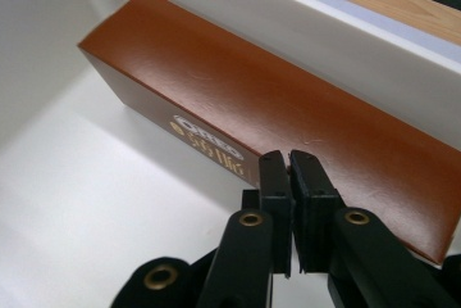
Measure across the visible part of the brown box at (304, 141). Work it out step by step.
Real size ≈ 18.7 cm
Edge pixels: (92, 31), (457, 220)
Size in pixels = sqrt((457 - 92)^2 + (220 - 31)^2) = 411 px
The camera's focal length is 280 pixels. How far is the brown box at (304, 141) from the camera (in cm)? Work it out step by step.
Distance from the camera = focal length * real size / size in pixels = 280 * 18.7 / 411 = 12.7 cm
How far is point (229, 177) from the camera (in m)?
0.17
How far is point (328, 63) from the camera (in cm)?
13.1
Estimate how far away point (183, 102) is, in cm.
12.7
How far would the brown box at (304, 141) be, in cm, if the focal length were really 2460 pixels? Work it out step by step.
Distance from the camera = focal length * real size / size in pixels = 2460 * 18.7 / 411 = 111.9 cm
